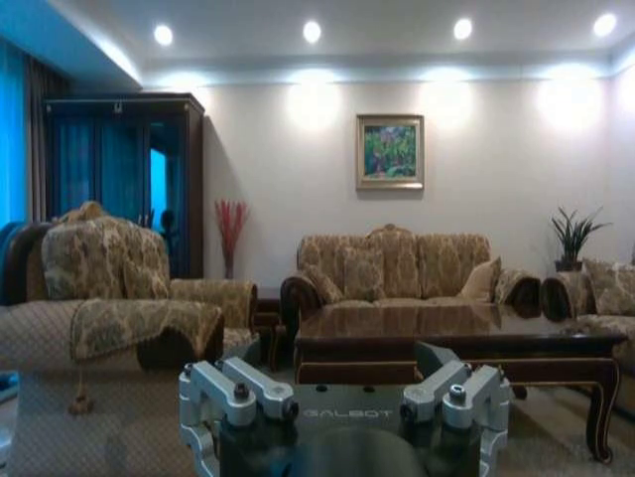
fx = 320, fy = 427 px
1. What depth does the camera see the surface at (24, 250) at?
148.6 centimetres
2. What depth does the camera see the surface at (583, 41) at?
348.5 centimetres
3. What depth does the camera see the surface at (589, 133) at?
367.5 centimetres
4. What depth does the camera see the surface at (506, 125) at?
369.3 centimetres
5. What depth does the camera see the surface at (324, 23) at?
318.3 centimetres
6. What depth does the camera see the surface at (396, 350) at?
163.9 centimetres
